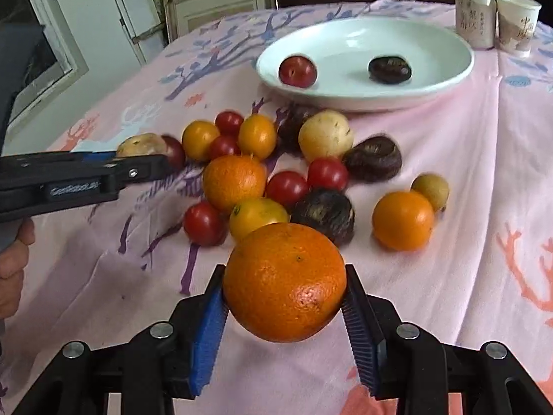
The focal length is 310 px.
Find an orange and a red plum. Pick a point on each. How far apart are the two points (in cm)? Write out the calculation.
Orange: pixel (284, 282), depth ≈ 9.7 cm
Red plum: pixel (298, 71), depth ≈ 29.9 cm
Difference in the image plane ≈ 15.6 cm
Depth difference = 29.9 - 9.7 = 20.2 cm
Straight-line distance = √(difference in the image plane² + depth difference²) = √(15.6² + 20.2²) = 25.5 cm
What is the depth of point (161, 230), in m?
0.24
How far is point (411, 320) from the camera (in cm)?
14.6
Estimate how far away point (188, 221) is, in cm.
20.3
